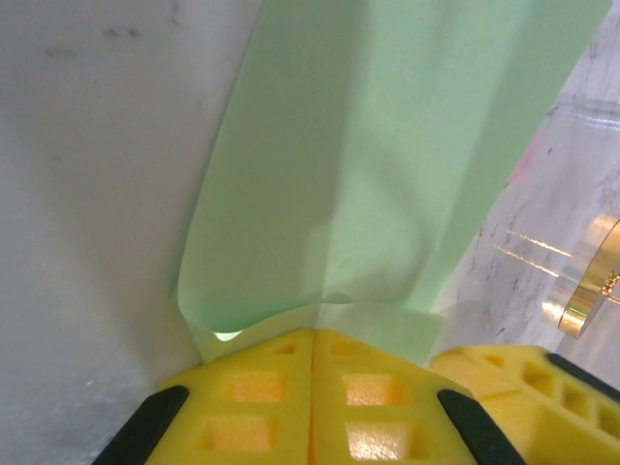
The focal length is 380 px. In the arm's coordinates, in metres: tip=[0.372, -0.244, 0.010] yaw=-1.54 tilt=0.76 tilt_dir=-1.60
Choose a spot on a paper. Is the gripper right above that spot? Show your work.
Paper: at (378, 165)
Going straight down, the gripper lands at: (311, 348)
Offset right in the picture ≈ 0.020 m
Offset up in the picture ≈ 0.043 m
Picture right, in the arm's axes = (cos(yaw), sin(yaw)) = (cos(-1.54), sin(-1.54)) = (0.031, -1.000)
Picture up, in the arm's axes = (-sin(yaw), cos(yaw)) = (1.000, 0.031)
Move = offset right × picture right + offset up × picture up = 0.020 × (0.031, -1.000) + 0.043 × (1.000, 0.031) = (0.044, -0.019) m
Target = tip + move = (0.372, -0.244) + (0.044, -0.019) = (0.416, -0.263) m
Distance to move = √(0.044² + (-0.019)²) = 0.048 m
Lined up (within 0.02 m)? 0.048 ≥ 0.02, so no
